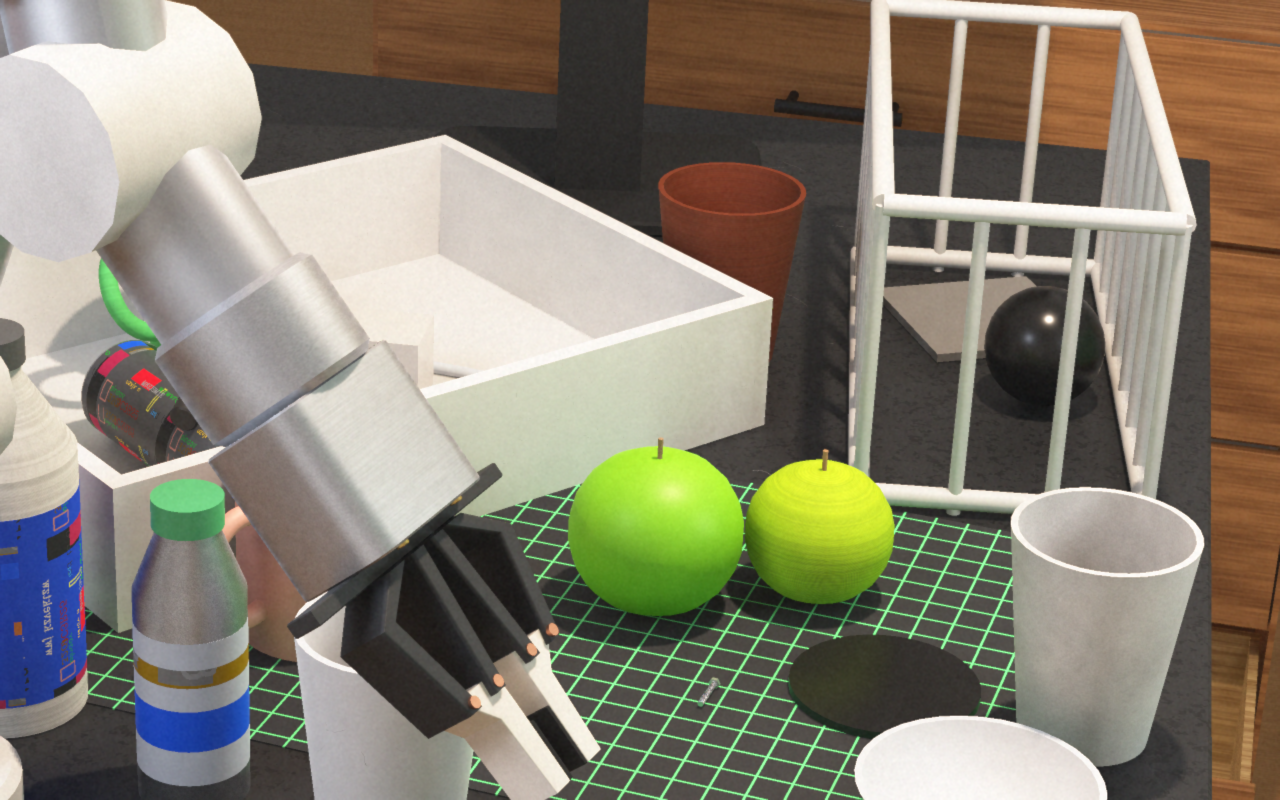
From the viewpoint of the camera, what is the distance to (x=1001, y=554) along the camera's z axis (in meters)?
1.452

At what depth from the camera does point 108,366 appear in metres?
1.488

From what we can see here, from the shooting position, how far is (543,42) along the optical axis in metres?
2.350

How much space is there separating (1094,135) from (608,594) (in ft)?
3.409

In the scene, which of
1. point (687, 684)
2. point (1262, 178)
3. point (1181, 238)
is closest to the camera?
point (687, 684)

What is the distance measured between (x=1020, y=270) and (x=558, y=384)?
425 millimetres

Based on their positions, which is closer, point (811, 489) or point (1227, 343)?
point (811, 489)

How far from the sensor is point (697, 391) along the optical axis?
1.534m

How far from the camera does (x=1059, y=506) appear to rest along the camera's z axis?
129.1cm

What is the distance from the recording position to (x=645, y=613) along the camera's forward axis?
4.467 ft

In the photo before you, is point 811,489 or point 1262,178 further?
point 1262,178

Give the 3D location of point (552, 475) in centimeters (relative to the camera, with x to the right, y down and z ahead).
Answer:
(-4.5, 3.9, 148.7)

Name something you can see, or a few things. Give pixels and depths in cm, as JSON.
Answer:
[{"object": "bolt", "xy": [709, 690], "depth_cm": 131.2}, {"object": "bottle", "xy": [191, 651], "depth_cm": 117.5}]

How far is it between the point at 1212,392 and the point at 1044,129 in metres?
0.260

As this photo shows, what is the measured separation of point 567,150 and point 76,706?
678 mm

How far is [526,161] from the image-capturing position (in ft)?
6.248

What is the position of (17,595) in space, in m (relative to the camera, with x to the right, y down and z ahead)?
(-0.265, 0.083, 1.228)

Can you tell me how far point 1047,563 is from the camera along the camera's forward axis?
1.231 metres
